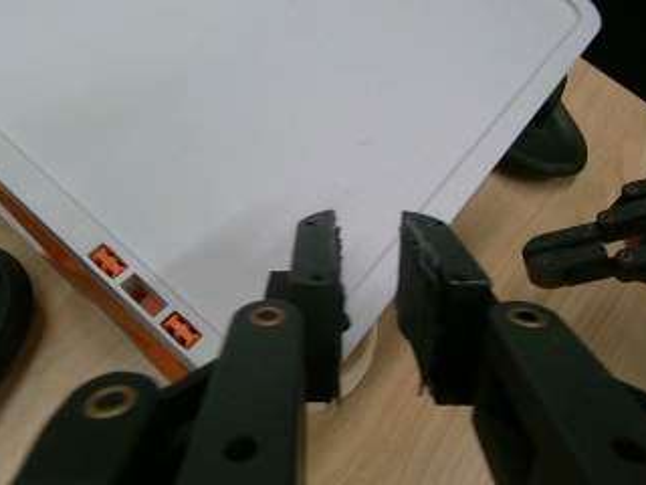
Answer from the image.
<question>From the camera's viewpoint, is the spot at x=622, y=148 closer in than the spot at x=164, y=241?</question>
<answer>nope</answer>
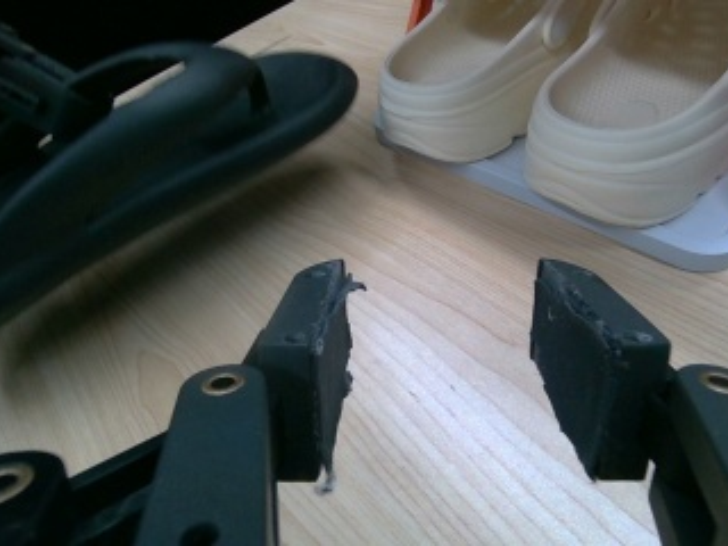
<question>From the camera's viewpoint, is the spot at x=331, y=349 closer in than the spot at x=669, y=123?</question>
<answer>yep</answer>
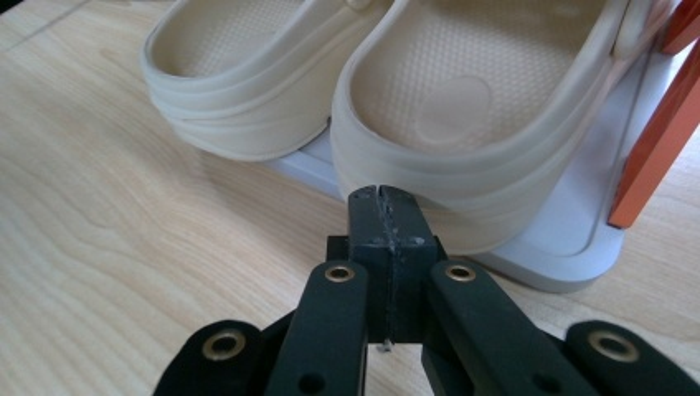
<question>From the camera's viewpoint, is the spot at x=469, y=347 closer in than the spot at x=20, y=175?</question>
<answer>yep</answer>
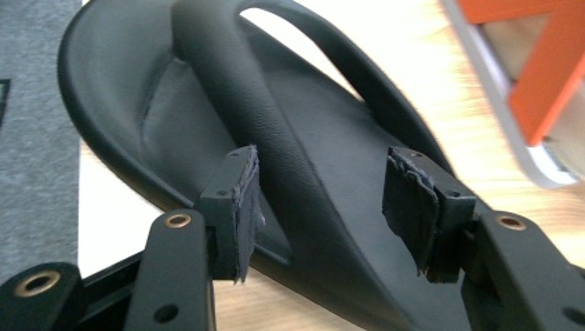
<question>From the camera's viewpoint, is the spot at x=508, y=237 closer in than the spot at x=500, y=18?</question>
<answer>yep</answer>
